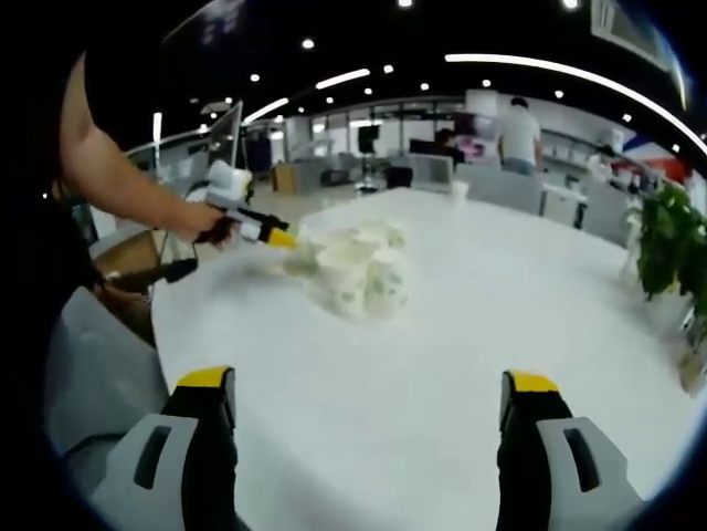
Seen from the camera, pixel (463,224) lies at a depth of 0.670 metres.
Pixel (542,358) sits 0.221 metres from the camera.
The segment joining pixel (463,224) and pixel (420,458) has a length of 0.656 metres.
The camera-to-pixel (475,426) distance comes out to 0.168 metres.
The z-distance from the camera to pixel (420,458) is 0.148 metres.
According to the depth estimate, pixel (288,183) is 4.660 metres from the camera.
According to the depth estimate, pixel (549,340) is 0.244 metres from the camera.
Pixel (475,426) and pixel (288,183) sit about 5.214 metres from each other.
